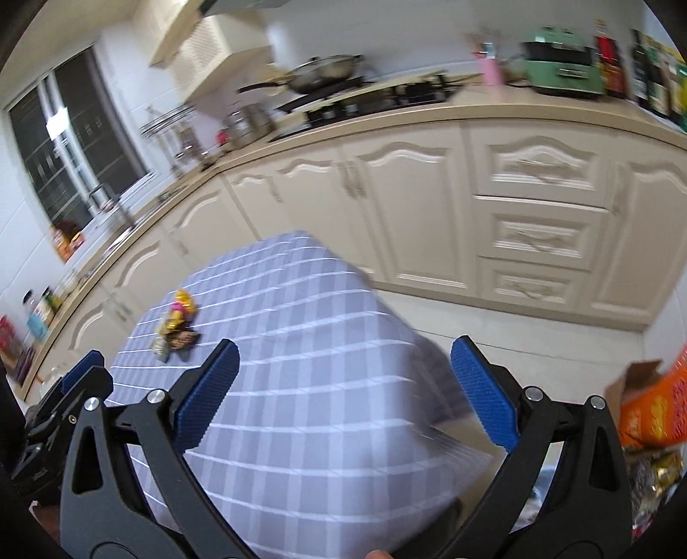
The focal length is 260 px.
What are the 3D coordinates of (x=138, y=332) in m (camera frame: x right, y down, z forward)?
(-0.430, 0.138, 0.412)

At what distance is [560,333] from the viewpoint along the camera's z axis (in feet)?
2.424

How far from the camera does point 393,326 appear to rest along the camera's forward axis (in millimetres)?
252

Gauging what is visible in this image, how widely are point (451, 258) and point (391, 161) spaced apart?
39.1 cm

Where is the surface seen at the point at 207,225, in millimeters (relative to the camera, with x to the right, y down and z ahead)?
(-722, -212, 1246)

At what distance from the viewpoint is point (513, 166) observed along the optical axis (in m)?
0.535

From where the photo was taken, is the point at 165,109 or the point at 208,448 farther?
the point at 165,109

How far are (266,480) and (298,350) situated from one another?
13.6cm

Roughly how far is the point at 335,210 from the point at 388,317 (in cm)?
80.1

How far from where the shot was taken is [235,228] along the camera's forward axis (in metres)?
1.382

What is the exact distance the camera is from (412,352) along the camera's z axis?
0.228m

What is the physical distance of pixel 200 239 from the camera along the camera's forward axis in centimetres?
122.7

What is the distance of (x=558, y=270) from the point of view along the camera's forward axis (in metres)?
0.636

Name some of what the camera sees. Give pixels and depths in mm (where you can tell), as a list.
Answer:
- yellow wrapper (177, 317): 342 mm
- orange cardboard box (653, 409)

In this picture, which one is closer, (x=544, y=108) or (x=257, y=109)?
(x=544, y=108)

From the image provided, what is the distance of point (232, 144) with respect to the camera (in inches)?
58.10

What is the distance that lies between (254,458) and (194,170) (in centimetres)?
192.9

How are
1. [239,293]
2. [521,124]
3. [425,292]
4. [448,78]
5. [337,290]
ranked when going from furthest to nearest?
[425,292], [448,78], [521,124], [239,293], [337,290]
